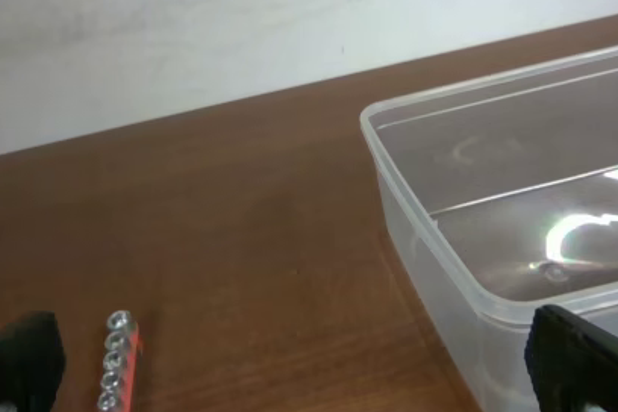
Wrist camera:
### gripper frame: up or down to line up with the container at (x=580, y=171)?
down

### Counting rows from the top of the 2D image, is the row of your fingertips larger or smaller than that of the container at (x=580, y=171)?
larger

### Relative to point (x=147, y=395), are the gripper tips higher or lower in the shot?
higher

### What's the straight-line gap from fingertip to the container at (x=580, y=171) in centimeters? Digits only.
35.6

